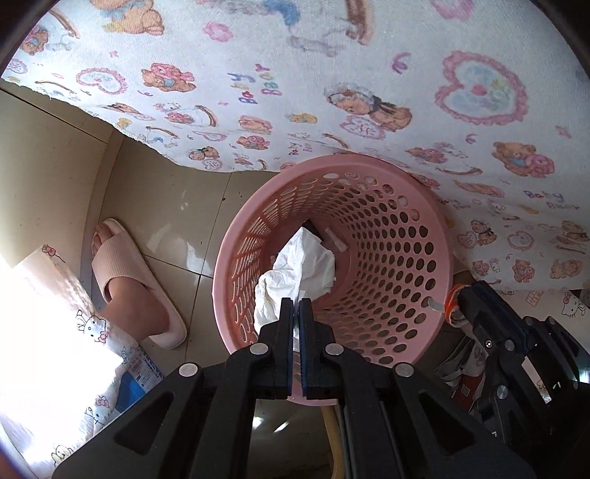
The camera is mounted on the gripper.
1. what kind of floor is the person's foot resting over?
a beige tiled floor
2. Find the depth of the crumpled white tissue at (295, 272). Report lengths in cm.
13.3 centimeters
3. Is the pink slipper at (123, 260) or the pink perforated trash basket at (435, 258) the nearer one?
the pink perforated trash basket
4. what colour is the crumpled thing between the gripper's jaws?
it's white.
5. What's the distance to the teddy-bear cloth at (332, 92) from the camera position, in cm?
7.7 centimeters
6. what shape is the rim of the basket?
the rim is round.
